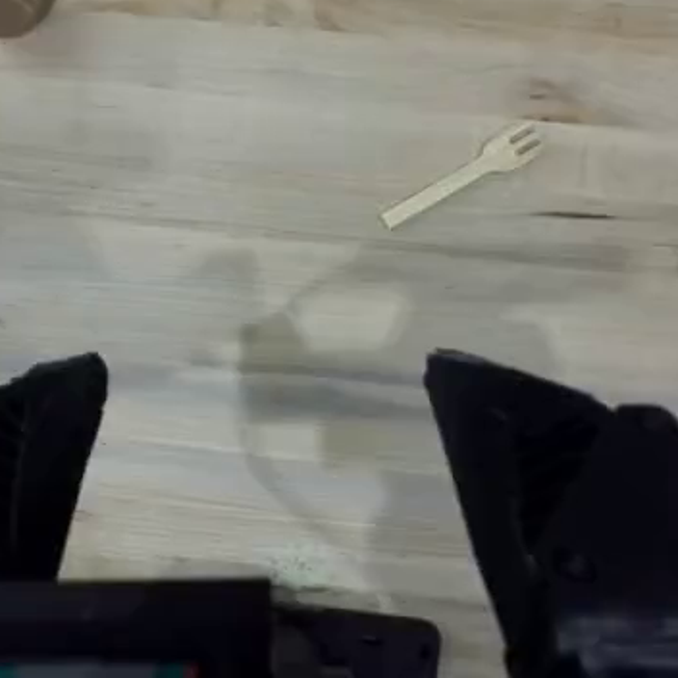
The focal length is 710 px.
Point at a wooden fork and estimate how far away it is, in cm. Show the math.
Pixel: (465, 174)
Edge pixels: (380, 214), (542, 133)
Size in the image = √((542 - 380)² + (214 - 133)²) = 181 px
Actual size ≈ 11.5 cm
Depth = focal length · actual size / size in the image = 710 · 11.5 / 181 = 45.1 cm
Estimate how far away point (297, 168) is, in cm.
46.4
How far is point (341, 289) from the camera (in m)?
0.47
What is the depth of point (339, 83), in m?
0.46
